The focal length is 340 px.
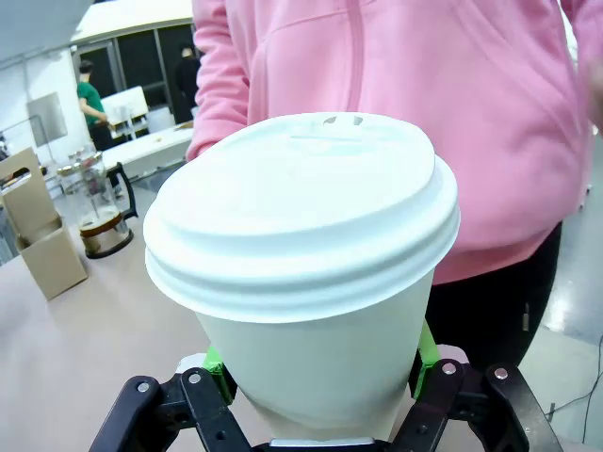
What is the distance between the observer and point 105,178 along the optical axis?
505mm

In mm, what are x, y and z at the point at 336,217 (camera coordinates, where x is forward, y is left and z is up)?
(61, -6, 3)

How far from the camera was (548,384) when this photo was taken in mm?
965

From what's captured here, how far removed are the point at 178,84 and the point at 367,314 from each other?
4.591 m

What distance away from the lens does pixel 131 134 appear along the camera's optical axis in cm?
435.1

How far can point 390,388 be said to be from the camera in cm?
10.0

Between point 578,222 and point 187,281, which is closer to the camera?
point 187,281

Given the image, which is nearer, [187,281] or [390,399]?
[187,281]

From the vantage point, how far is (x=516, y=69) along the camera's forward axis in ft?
0.634

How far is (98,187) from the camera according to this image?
0.493 metres

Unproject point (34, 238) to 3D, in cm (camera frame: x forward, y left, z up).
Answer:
(46.1, 45.8, -0.8)

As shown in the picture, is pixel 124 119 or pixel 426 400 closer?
pixel 426 400

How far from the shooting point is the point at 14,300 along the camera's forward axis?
0.438m

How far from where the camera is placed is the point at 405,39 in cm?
22.0

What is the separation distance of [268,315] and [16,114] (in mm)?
6338

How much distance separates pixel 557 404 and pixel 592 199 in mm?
2059

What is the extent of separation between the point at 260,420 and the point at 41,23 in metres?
5.272
